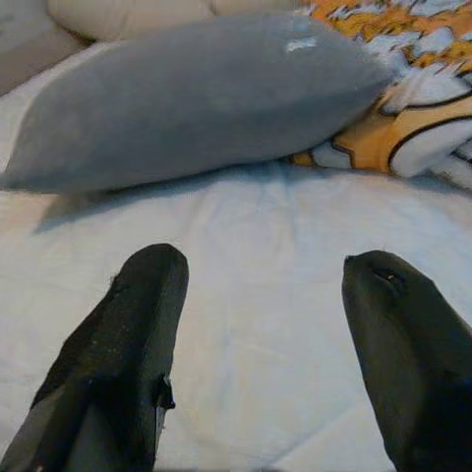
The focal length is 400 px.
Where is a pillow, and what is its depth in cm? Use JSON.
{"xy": [206, 95], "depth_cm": 38.3}
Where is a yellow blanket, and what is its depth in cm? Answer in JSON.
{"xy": [460, 118], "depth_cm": 32.4}
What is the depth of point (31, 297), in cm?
37.1
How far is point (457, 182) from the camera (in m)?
0.35
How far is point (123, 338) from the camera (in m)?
0.06
